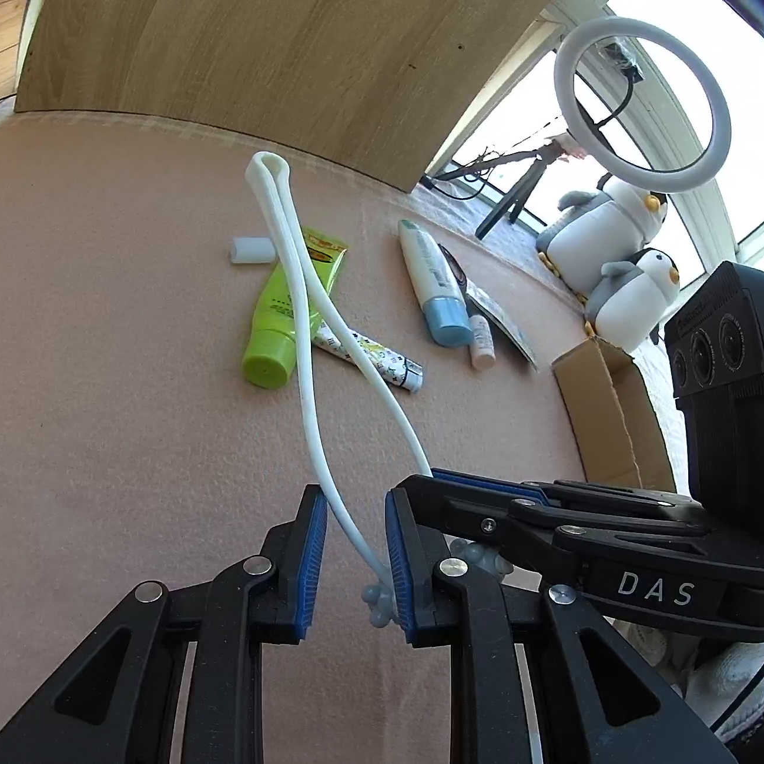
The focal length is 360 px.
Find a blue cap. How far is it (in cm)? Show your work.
Location: (448, 322)
Edge pixels: (440, 296), (454, 347)
Span in pixels = √((454 − 440)² + (347 − 296)²) = 53 px
Real span ≈ 4.2 cm
Distance = focal length × real span / span in pixels = 360 × 4.2 / 53 = 28.5 cm
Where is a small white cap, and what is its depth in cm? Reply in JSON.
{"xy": [245, 248], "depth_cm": 22.2}
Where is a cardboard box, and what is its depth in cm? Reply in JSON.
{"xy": [620, 444], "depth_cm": 28.7}
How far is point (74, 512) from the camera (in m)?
0.12
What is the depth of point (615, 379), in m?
0.43
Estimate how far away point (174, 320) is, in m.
0.19
